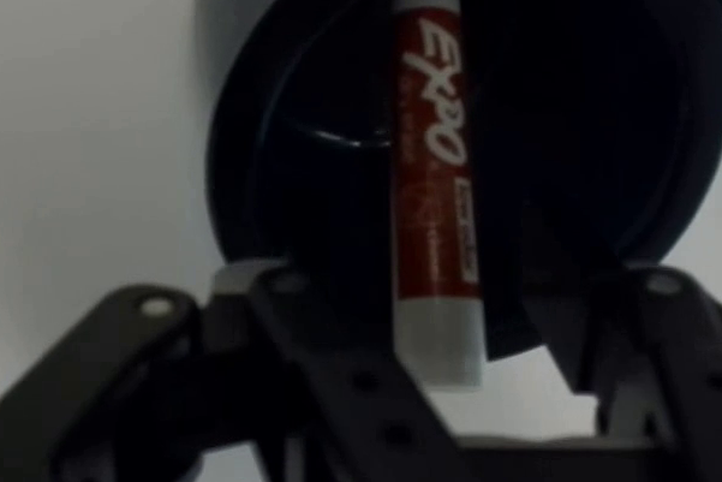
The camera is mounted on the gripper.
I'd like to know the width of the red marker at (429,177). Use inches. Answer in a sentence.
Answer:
From the image, the width of the red marker at (429,177) is estimated at 0.6 in.
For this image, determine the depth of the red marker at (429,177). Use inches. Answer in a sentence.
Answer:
The z-distance from the camera to the red marker at (429,177) is 6.9 in.
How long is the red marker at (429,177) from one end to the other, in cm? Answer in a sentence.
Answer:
Tip to tip, the red marker at (429,177) measures about 7.8 cm.
